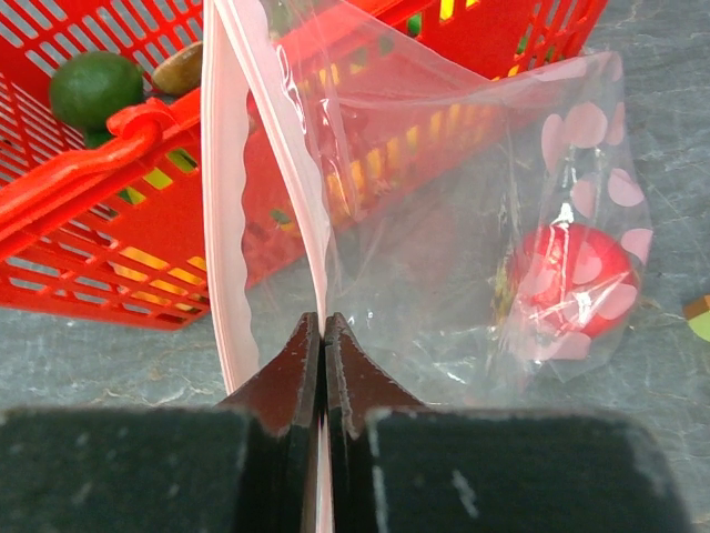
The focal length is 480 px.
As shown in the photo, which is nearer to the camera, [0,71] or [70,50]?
[0,71]

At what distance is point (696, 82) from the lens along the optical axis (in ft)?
1.340

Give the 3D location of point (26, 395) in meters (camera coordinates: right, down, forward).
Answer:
(-0.297, 0.117, 0.414)

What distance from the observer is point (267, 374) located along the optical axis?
0.094 meters

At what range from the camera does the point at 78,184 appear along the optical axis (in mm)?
181

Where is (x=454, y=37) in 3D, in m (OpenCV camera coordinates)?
(0.050, -0.116, 0.246)

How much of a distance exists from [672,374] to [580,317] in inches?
3.13

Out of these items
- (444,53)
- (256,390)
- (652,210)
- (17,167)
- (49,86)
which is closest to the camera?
(256,390)

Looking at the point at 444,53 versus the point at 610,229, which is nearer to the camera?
the point at 444,53

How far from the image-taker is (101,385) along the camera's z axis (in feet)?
1.328

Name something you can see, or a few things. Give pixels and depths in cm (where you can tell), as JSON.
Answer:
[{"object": "zip-top bag", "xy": [437, 210]}, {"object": "red fruit", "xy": [567, 280], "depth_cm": 32.5}]

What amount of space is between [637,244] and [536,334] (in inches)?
4.09

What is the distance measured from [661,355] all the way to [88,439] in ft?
1.279

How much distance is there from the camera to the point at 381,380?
0.092 m

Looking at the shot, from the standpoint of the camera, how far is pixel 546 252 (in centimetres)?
33.1

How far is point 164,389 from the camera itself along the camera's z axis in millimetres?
394

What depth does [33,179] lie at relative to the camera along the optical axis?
176 mm

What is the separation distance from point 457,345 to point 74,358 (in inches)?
13.21
